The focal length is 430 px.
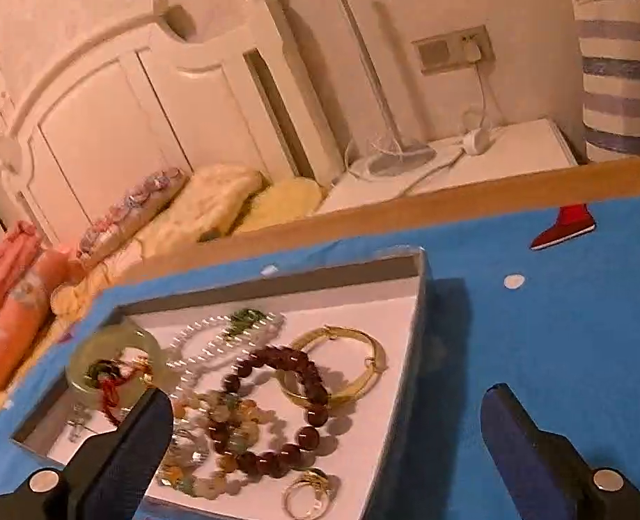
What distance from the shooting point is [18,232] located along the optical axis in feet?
3.70

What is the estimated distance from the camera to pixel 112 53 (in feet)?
3.52

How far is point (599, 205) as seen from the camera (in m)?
0.26

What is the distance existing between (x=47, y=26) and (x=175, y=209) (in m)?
0.97

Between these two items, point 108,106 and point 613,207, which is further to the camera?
point 108,106

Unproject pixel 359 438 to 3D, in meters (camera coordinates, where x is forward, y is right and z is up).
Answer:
(0.189, 0.018, -0.084)

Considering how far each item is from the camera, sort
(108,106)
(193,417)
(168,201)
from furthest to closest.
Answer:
(108,106) > (168,201) > (193,417)

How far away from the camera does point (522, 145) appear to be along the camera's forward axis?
30.34 inches

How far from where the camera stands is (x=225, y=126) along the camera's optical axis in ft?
3.67

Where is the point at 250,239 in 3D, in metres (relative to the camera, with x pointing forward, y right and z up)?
(0.469, -0.077, 0.023)

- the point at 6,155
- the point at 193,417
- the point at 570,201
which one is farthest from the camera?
the point at 6,155

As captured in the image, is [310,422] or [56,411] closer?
[310,422]

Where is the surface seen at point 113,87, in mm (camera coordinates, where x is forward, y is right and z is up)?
(1150, -639, 542)

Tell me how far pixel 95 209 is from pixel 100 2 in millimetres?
780

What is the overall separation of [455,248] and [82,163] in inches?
58.97

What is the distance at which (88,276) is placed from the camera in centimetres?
102.9

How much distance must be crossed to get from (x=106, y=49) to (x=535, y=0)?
1162mm

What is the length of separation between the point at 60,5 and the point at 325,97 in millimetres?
1021

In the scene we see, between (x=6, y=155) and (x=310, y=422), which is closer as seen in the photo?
(x=310, y=422)

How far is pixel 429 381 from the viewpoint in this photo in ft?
0.67

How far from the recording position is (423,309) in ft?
0.70

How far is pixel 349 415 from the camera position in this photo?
20.4cm

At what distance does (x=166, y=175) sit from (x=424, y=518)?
1089 millimetres
